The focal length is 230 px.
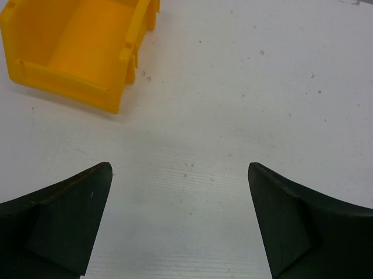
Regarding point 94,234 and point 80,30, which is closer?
point 94,234

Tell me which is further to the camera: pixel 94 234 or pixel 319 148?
pixel 319 148

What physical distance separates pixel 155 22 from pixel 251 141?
208 millimetres

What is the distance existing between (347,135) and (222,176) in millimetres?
212

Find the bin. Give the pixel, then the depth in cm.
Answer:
(75, 52), 29.2 cm

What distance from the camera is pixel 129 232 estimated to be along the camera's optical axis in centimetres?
25.3

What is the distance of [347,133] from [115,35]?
1.217 feet

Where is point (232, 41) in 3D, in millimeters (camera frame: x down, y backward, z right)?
(-152, -344, 65)

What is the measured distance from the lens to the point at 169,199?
0.270 metres

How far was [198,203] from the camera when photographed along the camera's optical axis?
0.276 meters

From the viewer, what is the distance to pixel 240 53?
341 millimetres

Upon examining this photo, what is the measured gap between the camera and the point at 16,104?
10.37 inches

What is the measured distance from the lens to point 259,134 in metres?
0.314

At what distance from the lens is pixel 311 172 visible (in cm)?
31.7

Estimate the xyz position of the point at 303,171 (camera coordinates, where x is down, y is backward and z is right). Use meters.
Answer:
(0.042, -0.315, 0.159)

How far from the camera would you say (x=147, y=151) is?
279mm

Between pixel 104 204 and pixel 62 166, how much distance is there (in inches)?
5.92

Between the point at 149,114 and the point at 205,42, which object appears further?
the point at 205,42
